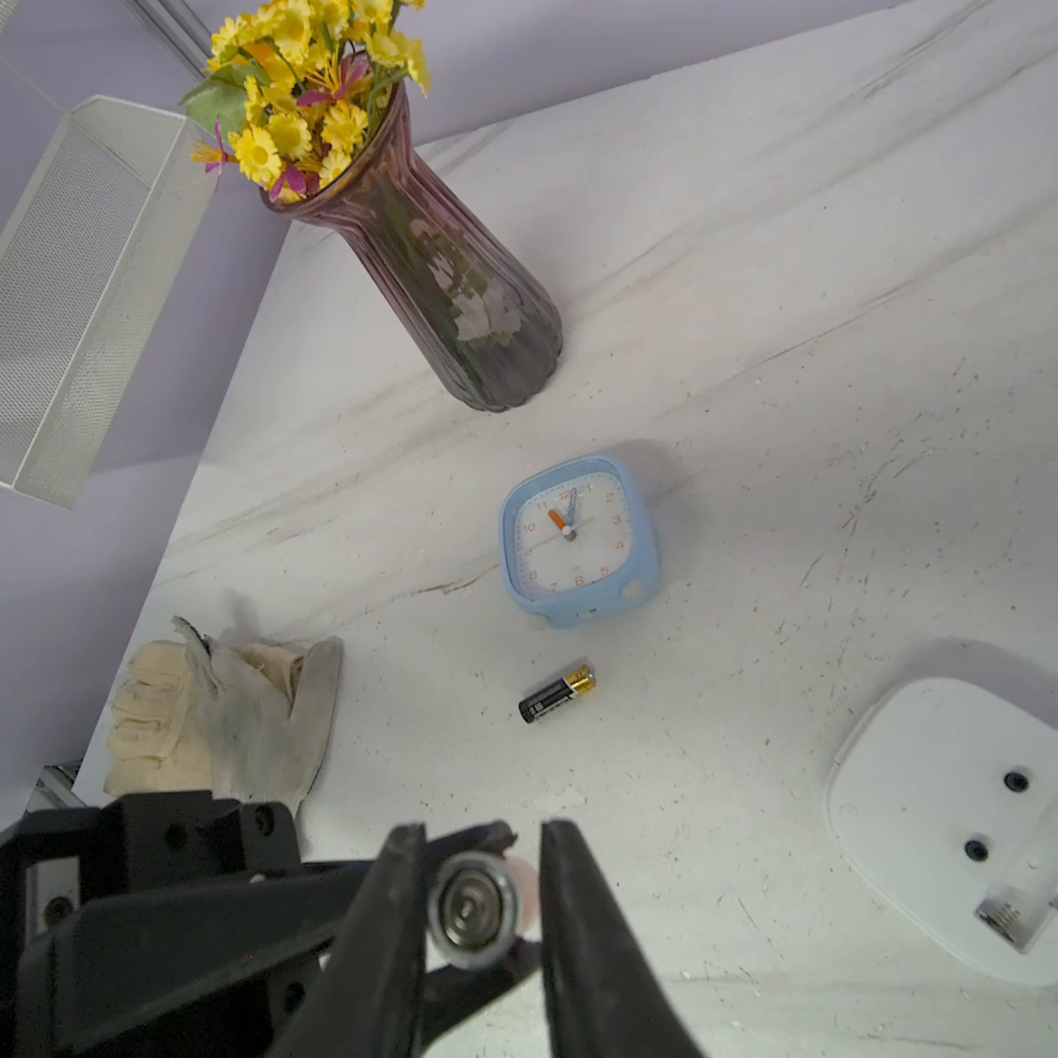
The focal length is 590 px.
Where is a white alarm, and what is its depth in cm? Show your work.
Location: (988, 829)
Opposite edges: (919, 927), (1052, 727)
Apparent size = √((1052 − 919)² + (927 − 727)²) = 240 px
Real size ≈ 9.0 cm
Distance = focal length × real size / apparent size = 590 × 9.0 / 240 = 22.1 cm
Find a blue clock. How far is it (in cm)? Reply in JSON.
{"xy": [576, 540], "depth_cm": 36.5}
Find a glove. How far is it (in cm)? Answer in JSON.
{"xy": [227, 714], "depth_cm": 48.3}
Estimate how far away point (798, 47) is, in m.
0.441
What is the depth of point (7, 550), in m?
0.567
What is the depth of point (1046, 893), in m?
0.220
